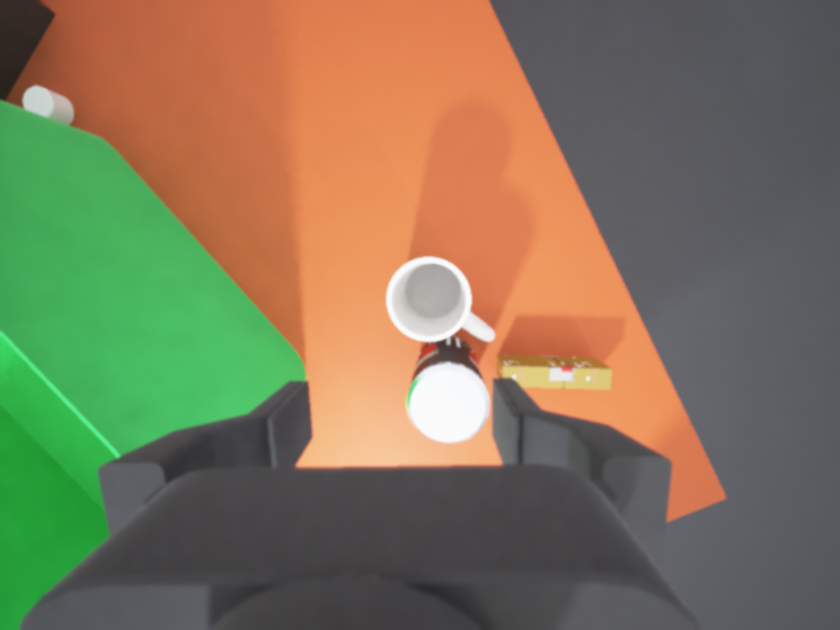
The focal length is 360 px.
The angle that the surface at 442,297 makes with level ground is 0 degrees.
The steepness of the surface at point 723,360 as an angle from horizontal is 0 degrees.
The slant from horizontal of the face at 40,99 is 1 degree.
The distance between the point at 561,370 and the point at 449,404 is 13.5 cm.
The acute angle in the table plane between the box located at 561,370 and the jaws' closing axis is 2 degrees.
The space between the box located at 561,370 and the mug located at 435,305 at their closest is 3.5 cm.
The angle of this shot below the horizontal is 81 degrees.
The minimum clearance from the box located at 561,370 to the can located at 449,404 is 2.2 cm.
